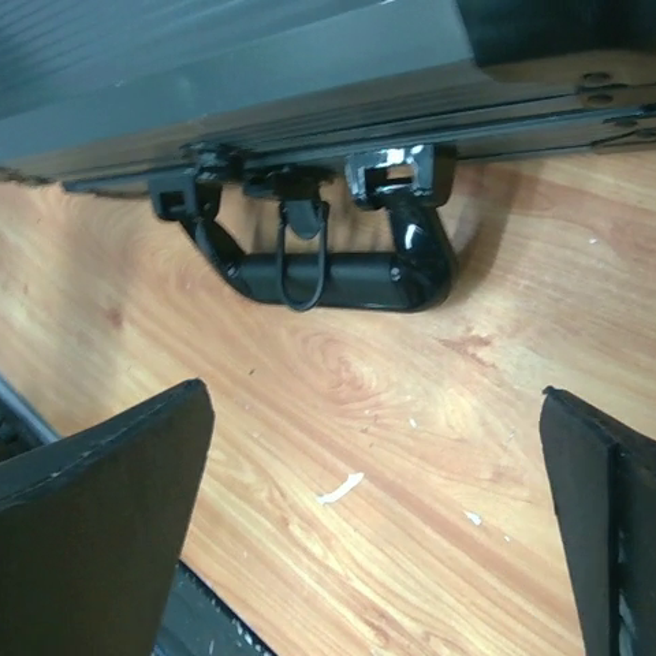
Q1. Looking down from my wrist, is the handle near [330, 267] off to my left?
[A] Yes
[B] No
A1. [A]

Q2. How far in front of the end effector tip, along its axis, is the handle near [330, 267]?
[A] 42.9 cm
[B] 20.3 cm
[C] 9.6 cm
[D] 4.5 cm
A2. [C]

